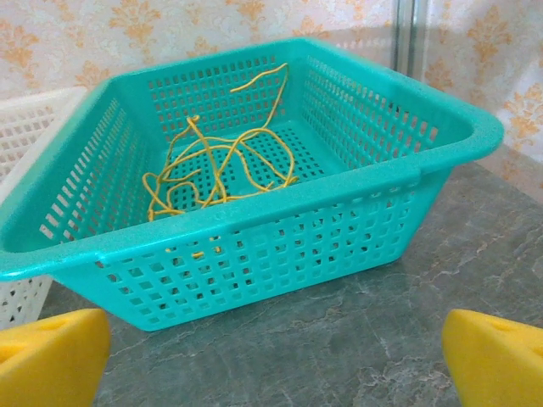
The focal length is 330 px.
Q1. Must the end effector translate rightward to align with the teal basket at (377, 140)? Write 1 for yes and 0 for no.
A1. 1

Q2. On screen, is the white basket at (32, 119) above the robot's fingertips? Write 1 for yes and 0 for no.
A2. 1

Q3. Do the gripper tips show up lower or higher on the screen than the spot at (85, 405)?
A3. higher

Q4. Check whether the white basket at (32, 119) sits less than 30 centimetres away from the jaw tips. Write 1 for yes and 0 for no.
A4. 0

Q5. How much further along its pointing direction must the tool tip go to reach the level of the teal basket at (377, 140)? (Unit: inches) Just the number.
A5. 7.6

